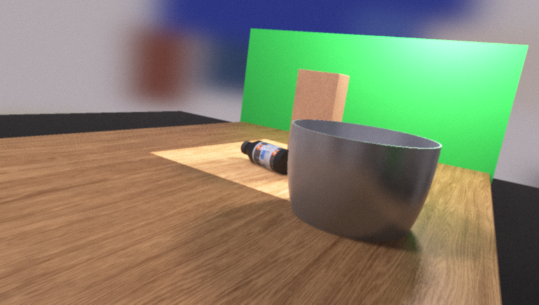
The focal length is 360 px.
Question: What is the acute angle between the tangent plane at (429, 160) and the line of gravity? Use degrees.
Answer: 1°

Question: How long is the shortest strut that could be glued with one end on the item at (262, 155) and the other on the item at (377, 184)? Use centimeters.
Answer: 10 centimetres

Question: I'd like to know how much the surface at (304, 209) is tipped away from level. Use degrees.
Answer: 75°

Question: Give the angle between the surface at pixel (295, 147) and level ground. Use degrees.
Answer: 89°

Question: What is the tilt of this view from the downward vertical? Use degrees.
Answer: 78°

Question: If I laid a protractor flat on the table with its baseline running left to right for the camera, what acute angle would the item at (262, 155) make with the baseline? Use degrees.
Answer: 49°

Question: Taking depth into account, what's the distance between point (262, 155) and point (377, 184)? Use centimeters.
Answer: 34 centimetres

